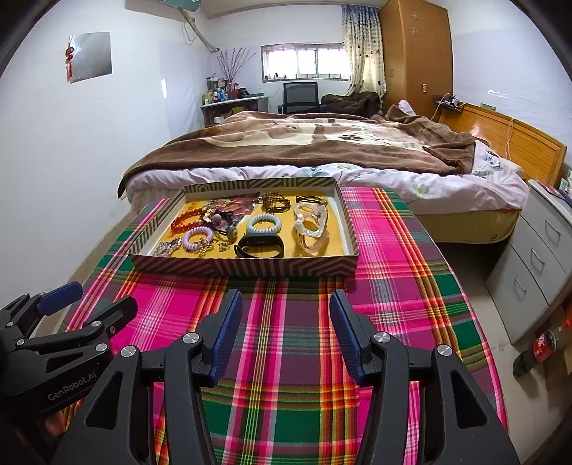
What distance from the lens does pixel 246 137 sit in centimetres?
98.8

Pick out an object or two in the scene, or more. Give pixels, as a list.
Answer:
- pale blue coil band [265,225]
- wooden wardrobe [417,54]
- window [306,63]

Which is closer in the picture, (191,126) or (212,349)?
(212,349)

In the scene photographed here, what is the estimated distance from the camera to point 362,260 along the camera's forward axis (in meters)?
0.283

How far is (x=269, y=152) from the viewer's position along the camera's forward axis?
84.2cm

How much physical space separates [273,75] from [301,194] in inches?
109.06

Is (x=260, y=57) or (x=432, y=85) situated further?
(x=260, y=57)

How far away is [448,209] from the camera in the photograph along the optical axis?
2.038 ft

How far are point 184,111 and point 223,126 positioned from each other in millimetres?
1308

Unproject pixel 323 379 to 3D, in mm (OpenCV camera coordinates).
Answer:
(35, 125, 167)

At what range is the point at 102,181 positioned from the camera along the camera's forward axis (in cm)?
107.8

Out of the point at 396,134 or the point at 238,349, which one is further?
the point at 396,134

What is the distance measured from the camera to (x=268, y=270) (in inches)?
10.25

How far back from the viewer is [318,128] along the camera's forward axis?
47.16 inches

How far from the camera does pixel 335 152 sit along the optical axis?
2.765 feet

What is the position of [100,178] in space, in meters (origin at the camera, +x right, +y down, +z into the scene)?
(-1.237, -0.414, 1.057)

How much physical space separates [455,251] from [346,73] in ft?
8.202

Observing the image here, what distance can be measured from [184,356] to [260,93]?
3.039m
